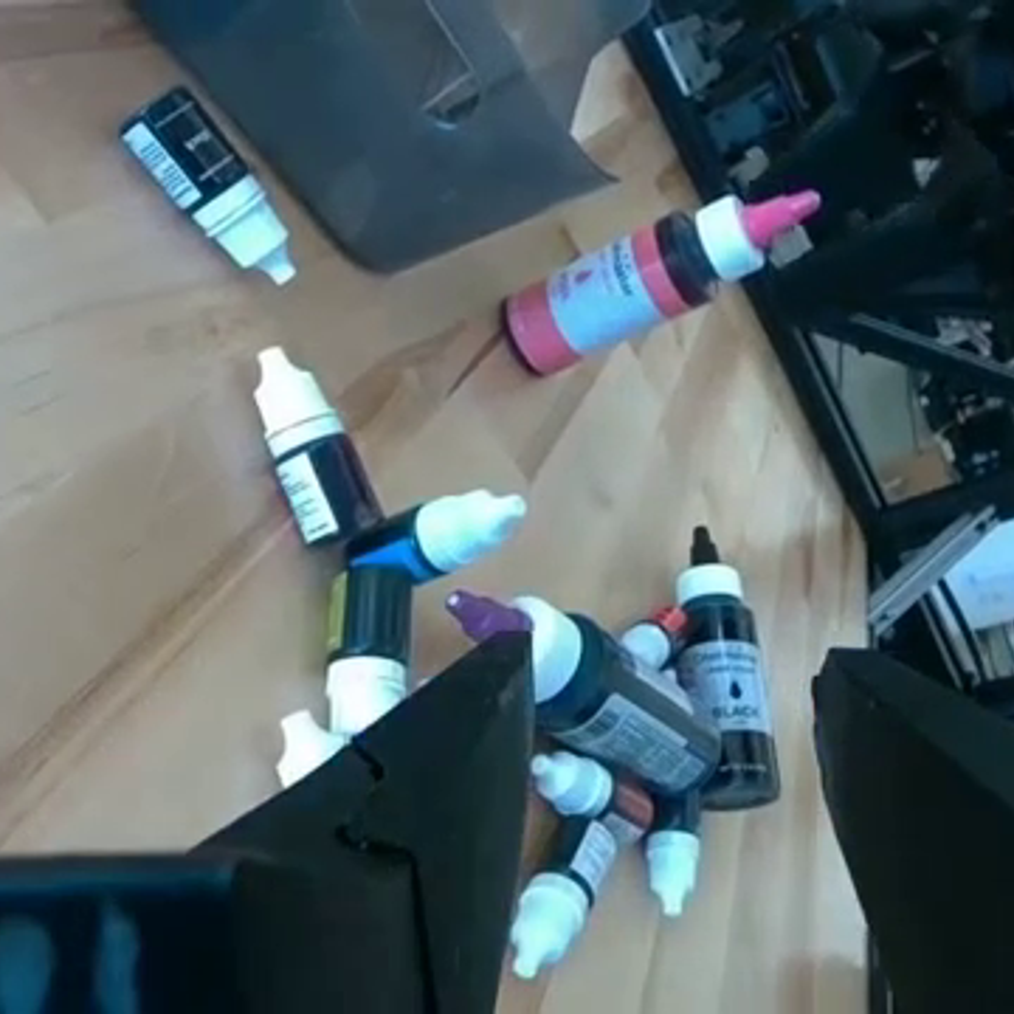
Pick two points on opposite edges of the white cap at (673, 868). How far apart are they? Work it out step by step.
True size ≈ 2.2 cm
Edges: (673, 832), (673, 916)
Size in the image = 916 − 832 = 84 px
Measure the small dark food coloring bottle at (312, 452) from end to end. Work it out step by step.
True size ≈ 4.1 cm
Edges: (271, 351), (347, 536)
Size in the image = √((347 − 271)² + (536 − 351)²) = 200 px
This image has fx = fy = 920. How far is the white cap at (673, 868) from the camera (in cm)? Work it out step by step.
Depth = focal length × true size ÷ size in the image = 920 × 2.2 ÷ 84 = 24.1 cm
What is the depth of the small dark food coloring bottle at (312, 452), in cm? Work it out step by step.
Depth = focal length × true size ÷ size in the image = 920 × 4.1 ÷ 200 = 18.9 cm
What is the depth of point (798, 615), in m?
0.458
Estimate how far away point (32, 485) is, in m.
0.139
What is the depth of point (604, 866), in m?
0.209
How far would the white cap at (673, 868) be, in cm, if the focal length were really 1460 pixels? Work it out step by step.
Depth = focal length × true size ÷ size in the image = 1460 × 2.2 ÷ 84 = 38.2 cm
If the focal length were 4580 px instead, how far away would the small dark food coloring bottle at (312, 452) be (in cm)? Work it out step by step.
Depth = focal length × true size ÷ size in the image = 4580 × 4.1 ÷ 200 = 93.9 cm
